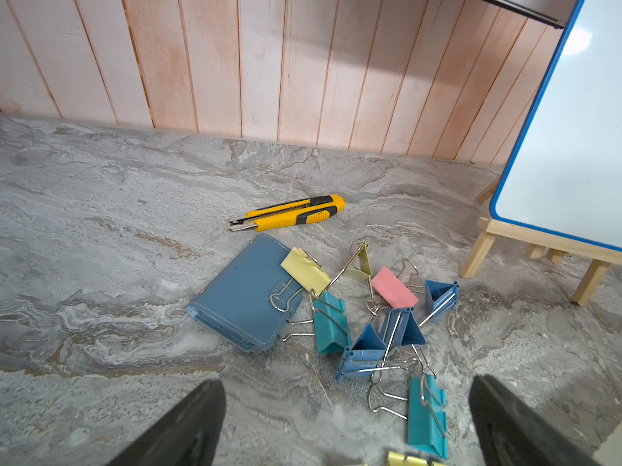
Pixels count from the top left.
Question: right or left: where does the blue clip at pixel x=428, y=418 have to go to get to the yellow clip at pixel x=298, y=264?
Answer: Left

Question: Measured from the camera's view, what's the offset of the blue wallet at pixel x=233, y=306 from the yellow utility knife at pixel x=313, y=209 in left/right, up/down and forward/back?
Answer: Left: 5.6 cm / down: 9.1 cm / back: 11.1 cm

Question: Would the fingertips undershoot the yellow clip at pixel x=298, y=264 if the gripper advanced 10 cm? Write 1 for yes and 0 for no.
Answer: 1

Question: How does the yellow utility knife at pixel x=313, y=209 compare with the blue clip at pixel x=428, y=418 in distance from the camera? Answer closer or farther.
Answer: Farther

